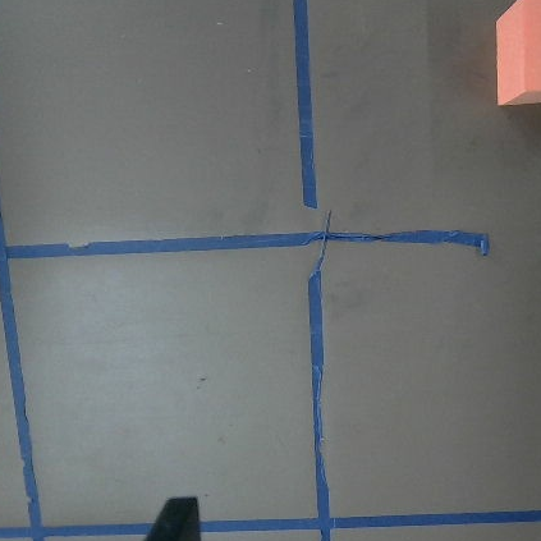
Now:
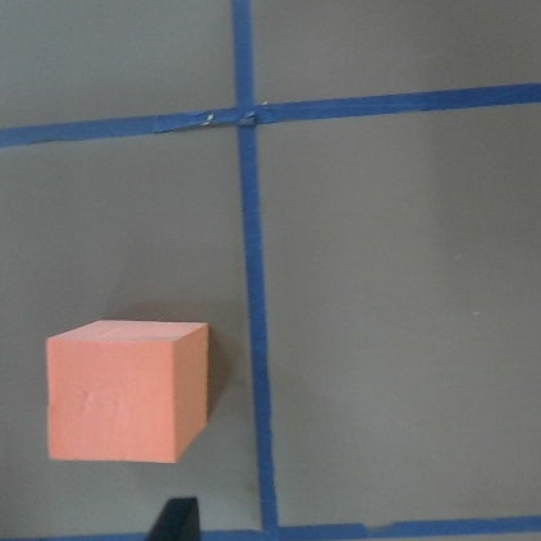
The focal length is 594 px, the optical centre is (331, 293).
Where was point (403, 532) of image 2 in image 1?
[97, 250]
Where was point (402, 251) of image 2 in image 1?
[84, 31]
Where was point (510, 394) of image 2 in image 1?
[169, 144]
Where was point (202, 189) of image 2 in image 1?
out of view
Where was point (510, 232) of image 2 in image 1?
[162, 17]
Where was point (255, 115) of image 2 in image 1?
out of view
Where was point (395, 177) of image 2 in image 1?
out of view
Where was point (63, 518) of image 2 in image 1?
out of view
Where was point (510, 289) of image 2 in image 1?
[165, 62]
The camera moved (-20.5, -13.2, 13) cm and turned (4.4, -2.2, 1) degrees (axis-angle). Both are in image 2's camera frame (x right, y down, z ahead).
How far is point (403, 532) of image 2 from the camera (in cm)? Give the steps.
In image 1: (97, 250)
Lens distortion: small
With the camera's turn undone = (97, 250) rotated by (-4.4, 2.2, -1) degrees = (123, 300)
Shift in x = 123 − 403 = -280 px
Pixels from centre = 123 − 331 = -208 px
Depth = (focal length × move right − pixels from centre × move ahead) ÷ shift = (594 × (-20.5) − (-208) × 13) ÷ (-280) = (-12177 − (-2704)) ÷ (-280) = -9473 ÷ (-280) = 33.8 cm
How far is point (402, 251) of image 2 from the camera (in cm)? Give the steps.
In image 1: (84, 31)
Lens distortion: small
With the camera's turn undone = (84, 31) rotated by (-4.4, 2.2, -1) degrees = (113, 91)
Shift in x = 113 − 402 = -289 px
Pixels from centre = 113 − 331 = -218 px
Depth = (focal length × move right − pixels from centre × move ahead) ÷ shift = (594 × (-20.5) − (-218) × 13) ÷ (-289) = (-12177 − (-2834)) ÷ (-289) = -9343 ÷ (-289) = 32.3 cm
